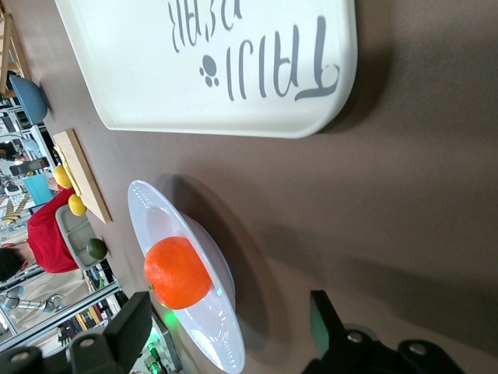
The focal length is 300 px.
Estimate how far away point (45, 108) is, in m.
0.859
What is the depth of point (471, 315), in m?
0.121
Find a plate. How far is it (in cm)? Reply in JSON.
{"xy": [210, 322], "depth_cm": 33.8}
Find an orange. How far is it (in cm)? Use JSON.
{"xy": [177, 276], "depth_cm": 28.3}
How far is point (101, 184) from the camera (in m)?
0.676
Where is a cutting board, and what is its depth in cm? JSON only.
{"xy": [66, 139], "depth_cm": 72.5}
